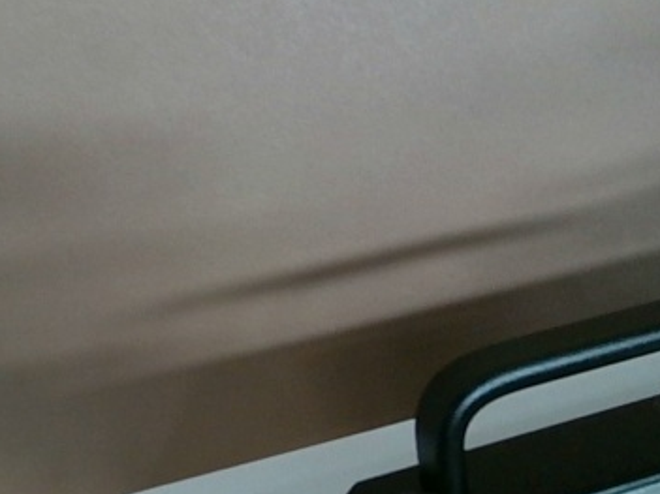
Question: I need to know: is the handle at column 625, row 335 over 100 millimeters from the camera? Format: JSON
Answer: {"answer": true}

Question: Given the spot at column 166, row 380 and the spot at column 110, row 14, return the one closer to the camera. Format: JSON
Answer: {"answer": "spot at column 110, row 14"}

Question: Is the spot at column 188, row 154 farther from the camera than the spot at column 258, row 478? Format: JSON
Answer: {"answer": true}

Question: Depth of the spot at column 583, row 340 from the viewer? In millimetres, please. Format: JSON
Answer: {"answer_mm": 166}

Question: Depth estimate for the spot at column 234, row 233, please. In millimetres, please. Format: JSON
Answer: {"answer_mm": 298}

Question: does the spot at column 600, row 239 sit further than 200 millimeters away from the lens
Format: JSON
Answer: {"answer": true}

